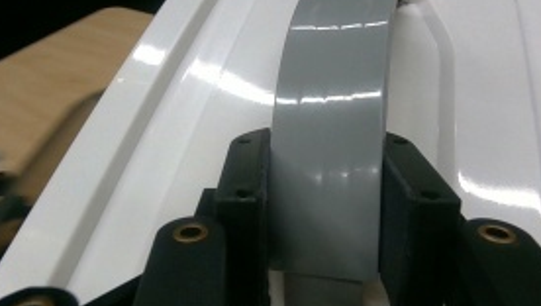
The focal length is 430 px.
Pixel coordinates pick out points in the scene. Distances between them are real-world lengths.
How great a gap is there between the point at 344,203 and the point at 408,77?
89 millimetres

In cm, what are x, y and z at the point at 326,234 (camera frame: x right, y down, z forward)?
(1.2, 1.7, 9.0)

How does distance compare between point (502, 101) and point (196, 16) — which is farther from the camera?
point (196, 16)

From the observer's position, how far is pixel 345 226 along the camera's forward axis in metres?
0.088

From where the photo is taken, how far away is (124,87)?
0.153 m

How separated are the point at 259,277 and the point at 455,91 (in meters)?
0.113

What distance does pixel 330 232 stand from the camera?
9.0 centimetres

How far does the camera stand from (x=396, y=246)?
78 mm

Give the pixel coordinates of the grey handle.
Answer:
(332, 136)

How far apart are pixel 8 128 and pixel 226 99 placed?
0.433 meters

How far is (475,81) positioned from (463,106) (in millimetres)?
17

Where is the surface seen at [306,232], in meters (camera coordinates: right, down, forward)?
(0.008, 0.017, 0.091)

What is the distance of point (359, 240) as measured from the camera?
0.287 ft

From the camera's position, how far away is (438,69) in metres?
0.161

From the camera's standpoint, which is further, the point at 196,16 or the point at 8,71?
the point at 8,71

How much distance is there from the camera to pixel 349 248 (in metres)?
0.088

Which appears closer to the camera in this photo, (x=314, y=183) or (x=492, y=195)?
(x=314, y=183)

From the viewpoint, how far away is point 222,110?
152 millimetres
